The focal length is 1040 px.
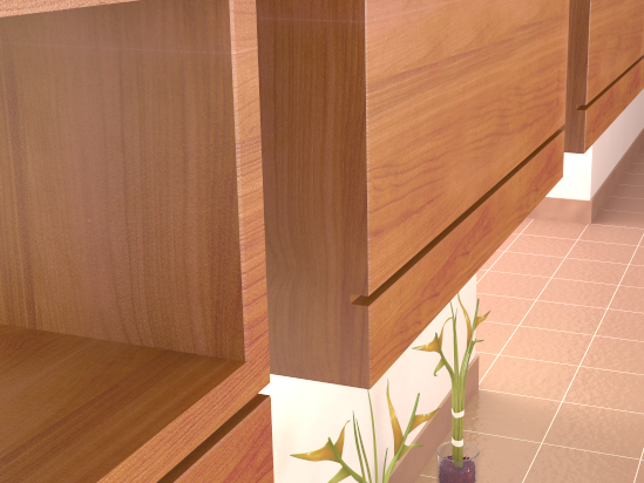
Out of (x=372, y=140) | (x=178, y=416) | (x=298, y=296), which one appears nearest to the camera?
(x=178, y=416)

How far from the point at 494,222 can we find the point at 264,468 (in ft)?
2.16

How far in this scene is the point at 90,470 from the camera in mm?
624

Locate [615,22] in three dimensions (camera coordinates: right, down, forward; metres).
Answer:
(0.62, -0.47, 2.15)

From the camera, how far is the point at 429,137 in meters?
1.09

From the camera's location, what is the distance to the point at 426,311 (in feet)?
3.74

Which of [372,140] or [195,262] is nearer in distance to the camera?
[195,262]

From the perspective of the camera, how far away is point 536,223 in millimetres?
4308

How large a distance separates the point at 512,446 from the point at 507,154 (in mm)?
1289

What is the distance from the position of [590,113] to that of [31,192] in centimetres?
140

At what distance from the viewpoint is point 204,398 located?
0.71 metres

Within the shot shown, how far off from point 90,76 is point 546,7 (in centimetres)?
96

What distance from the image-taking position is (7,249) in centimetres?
83

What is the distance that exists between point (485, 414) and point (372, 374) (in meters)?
1.75

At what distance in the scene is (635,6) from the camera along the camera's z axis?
240cm

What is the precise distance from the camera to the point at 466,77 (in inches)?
46.9

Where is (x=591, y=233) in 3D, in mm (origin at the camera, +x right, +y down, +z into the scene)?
(1093, -29, 4147)

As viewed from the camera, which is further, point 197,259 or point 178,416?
point 197,259

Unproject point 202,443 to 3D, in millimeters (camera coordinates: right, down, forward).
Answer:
(-82, 140, 738)

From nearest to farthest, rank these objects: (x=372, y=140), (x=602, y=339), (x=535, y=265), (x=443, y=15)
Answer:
(x=372, y=140) < (x=443, y=15) < (x=602, y=339) < (x=535, y=265)

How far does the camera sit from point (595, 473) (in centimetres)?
238

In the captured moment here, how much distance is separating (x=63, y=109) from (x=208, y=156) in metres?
0.12

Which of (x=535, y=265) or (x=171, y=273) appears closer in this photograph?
(x=171, y=273)
